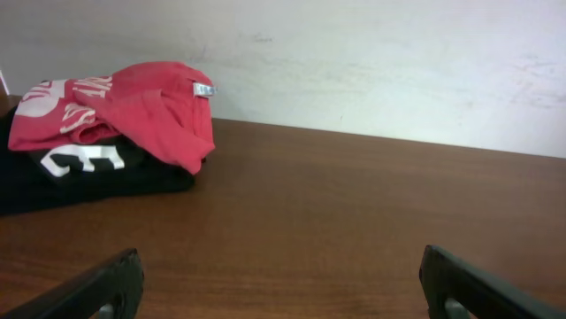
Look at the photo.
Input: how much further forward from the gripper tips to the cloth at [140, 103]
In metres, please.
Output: 0.263
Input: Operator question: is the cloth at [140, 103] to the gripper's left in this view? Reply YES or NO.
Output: YES
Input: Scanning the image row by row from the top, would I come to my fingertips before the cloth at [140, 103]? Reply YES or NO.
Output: NO
